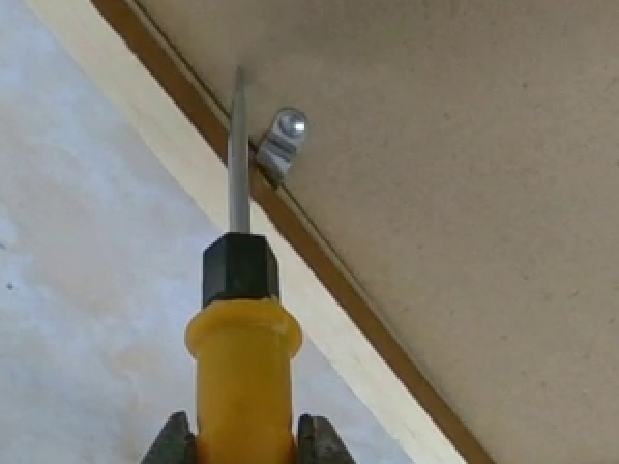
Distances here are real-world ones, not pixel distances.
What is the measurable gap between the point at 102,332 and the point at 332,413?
78 millimetres

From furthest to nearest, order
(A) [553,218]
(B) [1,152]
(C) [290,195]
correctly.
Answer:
(B) [1,152] → (C) [290,195] → (A) [553,218]

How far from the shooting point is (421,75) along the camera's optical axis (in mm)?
174

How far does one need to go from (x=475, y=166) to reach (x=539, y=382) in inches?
2.35

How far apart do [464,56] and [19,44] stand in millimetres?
112

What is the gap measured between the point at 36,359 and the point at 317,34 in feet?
0.60

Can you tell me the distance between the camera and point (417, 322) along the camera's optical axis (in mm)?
212

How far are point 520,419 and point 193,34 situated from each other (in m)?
0.12

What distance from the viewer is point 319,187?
0.20m

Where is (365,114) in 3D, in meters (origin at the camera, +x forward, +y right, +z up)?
(0.183, 0.011, 0.023)

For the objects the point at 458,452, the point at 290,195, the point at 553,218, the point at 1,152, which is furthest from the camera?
the point at 1,152

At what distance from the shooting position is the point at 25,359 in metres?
0.31

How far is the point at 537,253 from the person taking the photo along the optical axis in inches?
7.42

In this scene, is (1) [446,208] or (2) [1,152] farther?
(2) [1,152]

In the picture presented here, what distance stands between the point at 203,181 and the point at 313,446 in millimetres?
83

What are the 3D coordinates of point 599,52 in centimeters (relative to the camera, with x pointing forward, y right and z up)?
(15.9, 4.9, 3.0)

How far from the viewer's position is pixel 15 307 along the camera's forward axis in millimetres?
292

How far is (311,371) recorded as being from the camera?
256mm

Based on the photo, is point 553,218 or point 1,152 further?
point 1,152

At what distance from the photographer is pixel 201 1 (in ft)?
0.59

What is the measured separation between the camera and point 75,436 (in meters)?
0.33

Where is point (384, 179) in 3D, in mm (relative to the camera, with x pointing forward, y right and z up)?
(191, 15, 11)
